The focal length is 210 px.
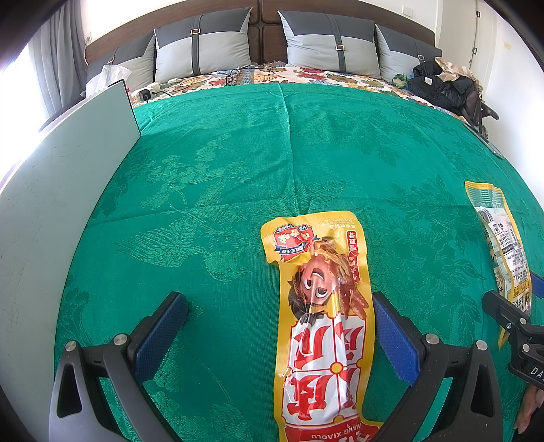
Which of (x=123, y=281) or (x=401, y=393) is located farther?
(x=123, y=281)

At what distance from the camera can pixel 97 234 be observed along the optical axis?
14.0cm

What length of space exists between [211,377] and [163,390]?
0.032 m

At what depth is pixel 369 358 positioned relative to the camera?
0.081 m

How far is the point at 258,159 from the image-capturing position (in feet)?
0.622

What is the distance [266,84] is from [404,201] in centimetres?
37.8

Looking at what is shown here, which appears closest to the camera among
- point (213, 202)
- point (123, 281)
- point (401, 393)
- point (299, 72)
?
point (401, 393)

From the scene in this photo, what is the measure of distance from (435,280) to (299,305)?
0.343 ft

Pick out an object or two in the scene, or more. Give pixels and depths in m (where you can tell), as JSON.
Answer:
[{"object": "green bedspread", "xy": [221, 170], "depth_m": 0.181}, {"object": "long yellow-and-red snack packet", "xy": [319, 305], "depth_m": 0.091}, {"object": "white board", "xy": [67, 204]}]

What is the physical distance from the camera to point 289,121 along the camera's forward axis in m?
0.242

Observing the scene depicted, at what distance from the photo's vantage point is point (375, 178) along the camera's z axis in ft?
0.576

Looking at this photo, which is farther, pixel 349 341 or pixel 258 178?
pixel 258 178

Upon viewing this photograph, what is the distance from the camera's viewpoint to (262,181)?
0.559ft

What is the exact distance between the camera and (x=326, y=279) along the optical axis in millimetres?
96

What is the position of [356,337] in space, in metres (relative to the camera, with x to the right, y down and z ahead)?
(0.038, 0.048, 0.085)

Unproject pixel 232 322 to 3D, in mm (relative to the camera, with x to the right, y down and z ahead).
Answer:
(-23, 48, 105)

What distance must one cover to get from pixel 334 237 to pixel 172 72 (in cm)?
124.3

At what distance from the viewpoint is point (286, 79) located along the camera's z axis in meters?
0.619
